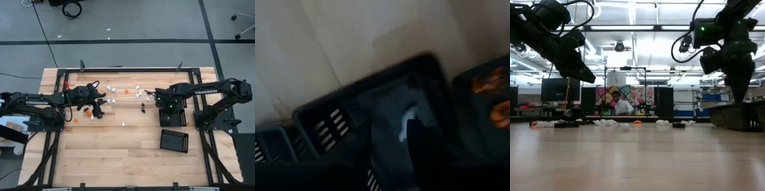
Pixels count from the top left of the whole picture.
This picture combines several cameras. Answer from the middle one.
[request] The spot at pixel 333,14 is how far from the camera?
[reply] 6.0 in.
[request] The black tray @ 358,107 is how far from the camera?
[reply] 6.7 in.
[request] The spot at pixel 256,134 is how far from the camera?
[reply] 7.9 in.
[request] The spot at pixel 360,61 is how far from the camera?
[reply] 6.3 in.
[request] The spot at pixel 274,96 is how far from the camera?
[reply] 7.4 in.
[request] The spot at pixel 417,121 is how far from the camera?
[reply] 4.1 in.
